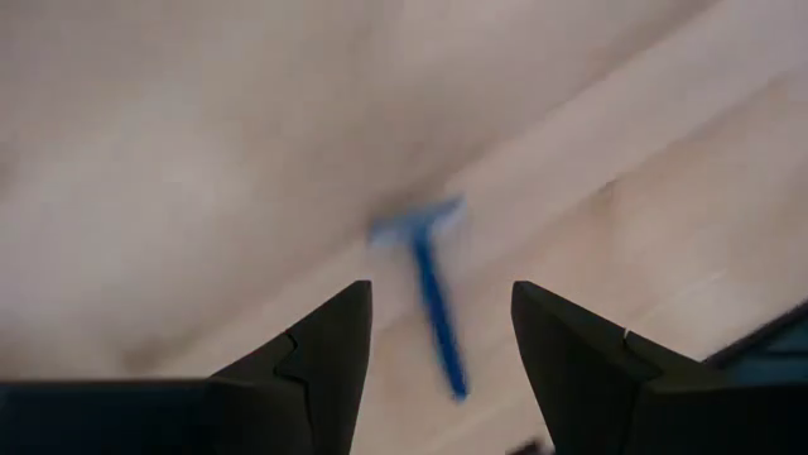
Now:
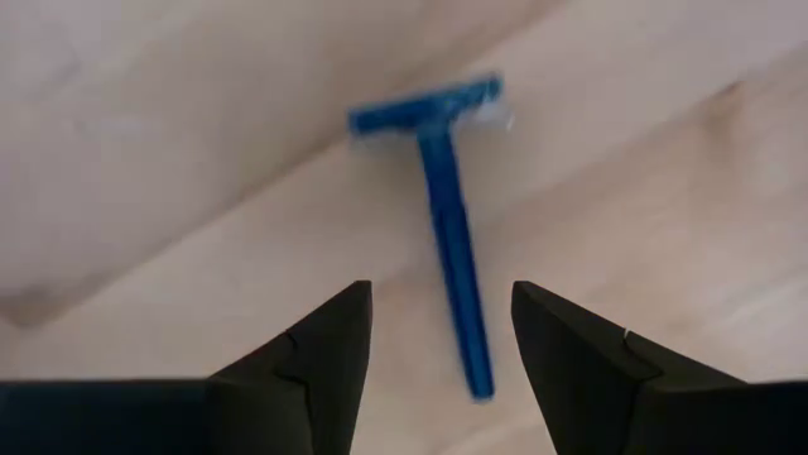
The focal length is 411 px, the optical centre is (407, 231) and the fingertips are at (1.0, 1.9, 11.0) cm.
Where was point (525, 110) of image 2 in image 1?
[479, 213]
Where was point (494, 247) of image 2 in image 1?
[459, 301]
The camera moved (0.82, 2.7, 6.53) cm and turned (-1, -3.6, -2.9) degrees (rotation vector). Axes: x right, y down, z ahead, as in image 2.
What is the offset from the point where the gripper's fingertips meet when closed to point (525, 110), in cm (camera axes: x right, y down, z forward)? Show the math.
Same point in image 1: (479, 213)
Lens distortion: small
Without the rotation = (479, 213) rotated by (1, 3.6, 2.9) degrees = (507, 210)
Disparity in y = 210 - 110 = 100 px
Pixels from centre = 210 - 231 = -21 px
Depth = (focal length * move down - pixels from centre * move ahead) / disparity = (411 * 2.7 - (-21) * 6.53) / 100 = (1109.7 - (-137.13)) / 100 = 1246.83 / 100 = 12.5 cm
Right of the camera = (x - centre x) * depth / focal length = (525 - 407) * 12.5 / 411 = 3.6 cm
Down from the camera = (y - centre y) * depth / focal length = (110 - 231) * 12.5 / 411 = -3.7 cm
Offset = (right, down, depth) - fingertips = (3.6, -3.7, 12.5) - (1.0, 1.9, 11.0) = (2.6, -5.6, 1.5) cm
Between the fingers? no
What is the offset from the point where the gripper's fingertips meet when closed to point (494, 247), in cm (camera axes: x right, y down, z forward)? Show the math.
Same point in image 1: (459, 301)
Lens distortion: small
Without the rotation = (459, 301) rotated by (1, 3.6, 2.9) degrees = (482, 297)
Disparity in y = 297 - 247 = 50 px
Pixels from centre = 297 - 231 = 66 px
Depth = (focal length * move down - pixels from centre * move ahead) / disparity = (411 * 2.7 - 66 * 6.53) / 50 = (1109.7 - 430.98) / 50 = 678.72 / 50 = 13.6 cm
Right of the camera = (x - centre x) * depth / focal length = (494 - 407) * 13.6 / 411 = 2.9 cm
Down from the camera = (y - centre y) * depth / focal length = (247 - 231) * 13.6 / 411 = 0.5 cm
Offset = (right, down, depth) - fingertips = (2.9, 0.5, 13.6) - (1.0, 1.9, 11.0) = (1.9, -1.4, 2.6) cm
Between the fingers? no
